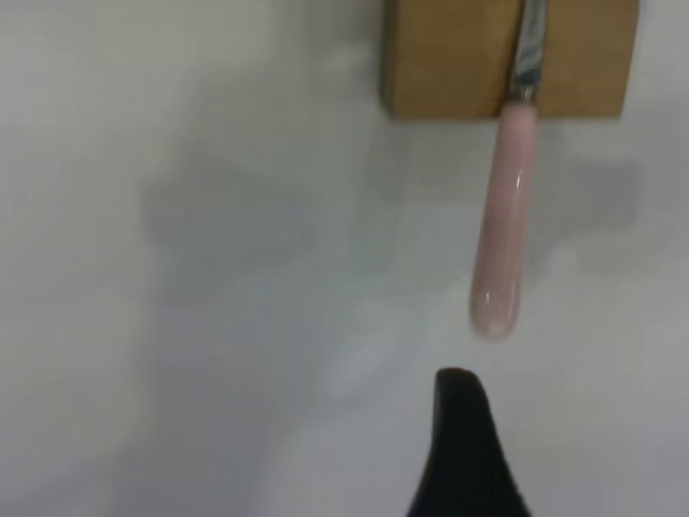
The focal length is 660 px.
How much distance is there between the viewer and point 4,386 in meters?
0.260

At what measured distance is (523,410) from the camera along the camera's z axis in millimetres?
284

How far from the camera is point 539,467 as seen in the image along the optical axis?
294mm

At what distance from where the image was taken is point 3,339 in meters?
0.253
